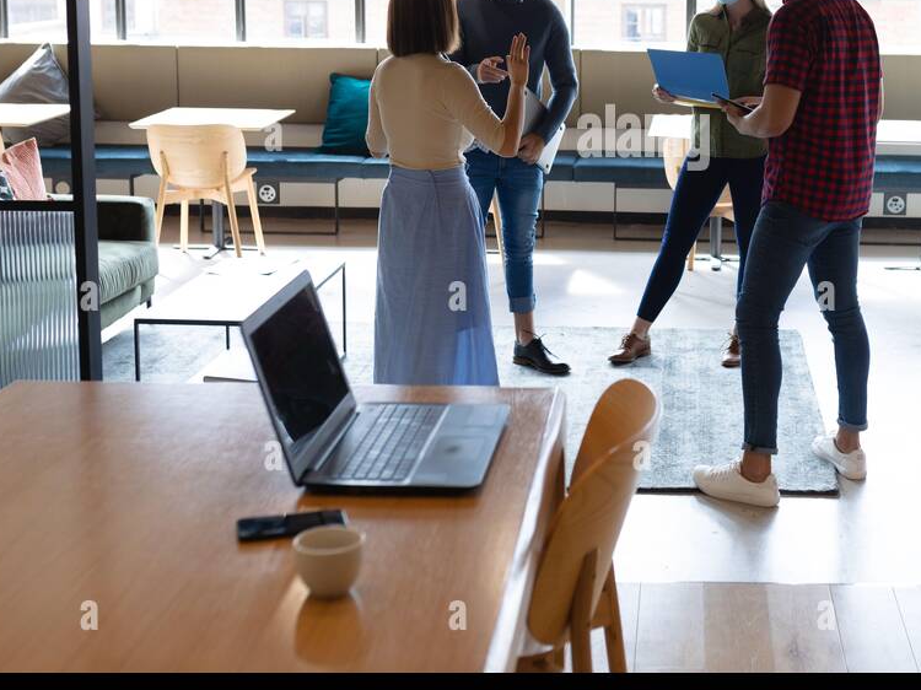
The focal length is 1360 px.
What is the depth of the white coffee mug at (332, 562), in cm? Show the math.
Endpoints: (328, 524), (328, 600)
True span ≈ 8.7 cm
Apparent span = 600 - 524 = 76 px
Depth = focal length * true span / apparent span = 1360 * 8.7 / 76 = 155.7 cm
